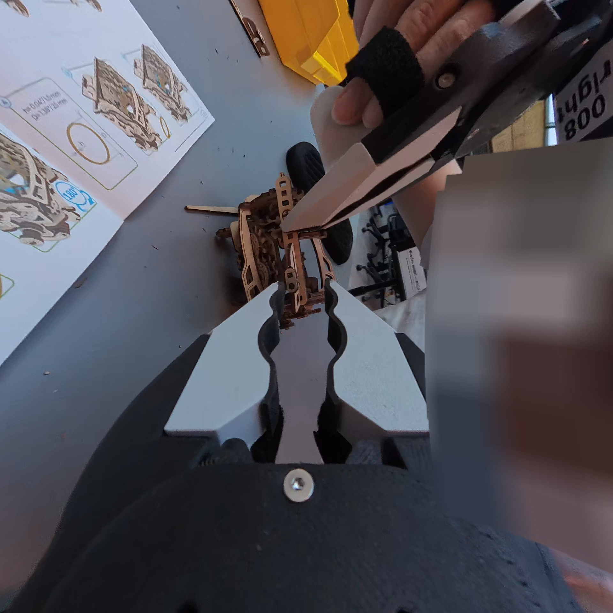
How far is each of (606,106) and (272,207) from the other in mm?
166

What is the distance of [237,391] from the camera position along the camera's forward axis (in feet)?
0.241

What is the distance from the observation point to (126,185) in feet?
0.473

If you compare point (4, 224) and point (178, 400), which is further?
point (4, 224)

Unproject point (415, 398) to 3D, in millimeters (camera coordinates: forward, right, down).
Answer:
(71, 30, 25)

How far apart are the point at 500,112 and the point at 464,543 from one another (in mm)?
179

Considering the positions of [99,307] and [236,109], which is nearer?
[99,307]

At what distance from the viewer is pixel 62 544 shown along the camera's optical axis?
46 mm

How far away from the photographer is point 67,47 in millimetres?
133

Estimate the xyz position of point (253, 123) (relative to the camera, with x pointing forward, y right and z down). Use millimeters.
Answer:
(291, -61, -207)

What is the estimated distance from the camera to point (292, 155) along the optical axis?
13.40 inches

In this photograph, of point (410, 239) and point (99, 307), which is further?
point (410, 239)

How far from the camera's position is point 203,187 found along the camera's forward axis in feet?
0.663

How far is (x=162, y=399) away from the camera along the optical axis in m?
0.071

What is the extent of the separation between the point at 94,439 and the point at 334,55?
72.6 cm

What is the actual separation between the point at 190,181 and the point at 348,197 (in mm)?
127

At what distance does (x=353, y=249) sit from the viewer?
3133 mm

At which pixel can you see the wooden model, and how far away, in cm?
[275,252], 16.7 cm
